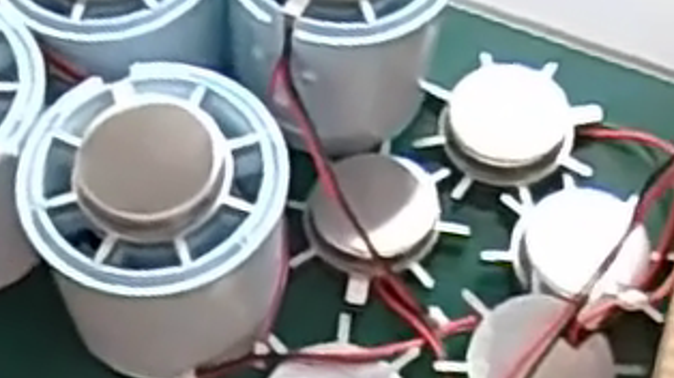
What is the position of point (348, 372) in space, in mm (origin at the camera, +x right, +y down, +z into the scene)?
(3, 41, 294)

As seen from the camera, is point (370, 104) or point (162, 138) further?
point (370, 104)

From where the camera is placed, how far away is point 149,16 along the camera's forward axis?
294 mm

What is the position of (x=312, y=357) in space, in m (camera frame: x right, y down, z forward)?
(-0.006, 0.038, 0.295)

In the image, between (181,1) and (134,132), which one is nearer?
(134,132)

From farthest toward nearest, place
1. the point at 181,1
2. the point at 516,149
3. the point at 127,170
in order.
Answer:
the point at 516,149 → the point at 181,1 → the point at 127,170

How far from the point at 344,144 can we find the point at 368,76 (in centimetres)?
2.0

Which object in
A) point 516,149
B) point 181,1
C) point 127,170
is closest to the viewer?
point 127,170

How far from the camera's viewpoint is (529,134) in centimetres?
32.9

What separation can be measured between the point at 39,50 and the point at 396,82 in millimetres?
88

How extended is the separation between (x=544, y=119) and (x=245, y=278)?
0.090 metres

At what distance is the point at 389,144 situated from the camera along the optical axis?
1.088 ft

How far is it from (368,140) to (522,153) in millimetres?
39

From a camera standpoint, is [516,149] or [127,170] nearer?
[127,170]

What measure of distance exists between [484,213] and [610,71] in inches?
2.05

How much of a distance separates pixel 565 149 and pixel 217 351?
0.101 m

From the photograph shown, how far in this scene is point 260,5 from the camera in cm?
29.3

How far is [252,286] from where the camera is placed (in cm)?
29.6

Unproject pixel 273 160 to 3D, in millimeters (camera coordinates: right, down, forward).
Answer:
(-13, -6, 274)

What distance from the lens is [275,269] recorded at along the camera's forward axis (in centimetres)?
30.1

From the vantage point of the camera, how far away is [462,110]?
1.089ft

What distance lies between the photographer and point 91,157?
0.265 metres

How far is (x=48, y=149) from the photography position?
274mm
